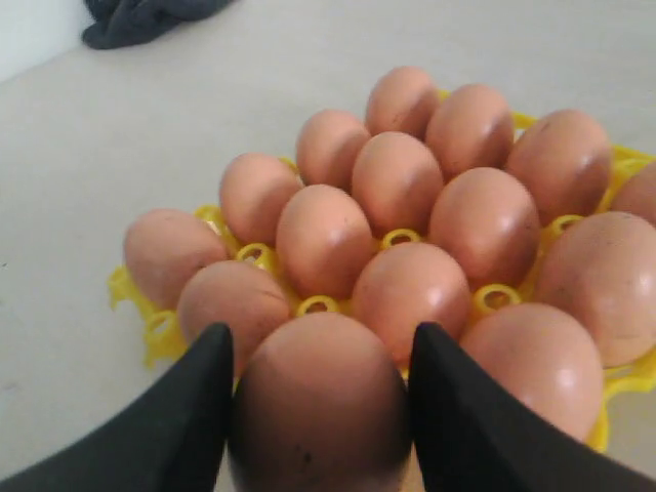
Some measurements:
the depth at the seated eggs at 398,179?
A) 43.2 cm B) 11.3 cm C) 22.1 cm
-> C
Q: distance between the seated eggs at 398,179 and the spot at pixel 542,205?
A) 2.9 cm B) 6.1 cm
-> B
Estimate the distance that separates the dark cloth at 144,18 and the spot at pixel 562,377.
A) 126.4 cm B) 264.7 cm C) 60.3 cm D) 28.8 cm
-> C
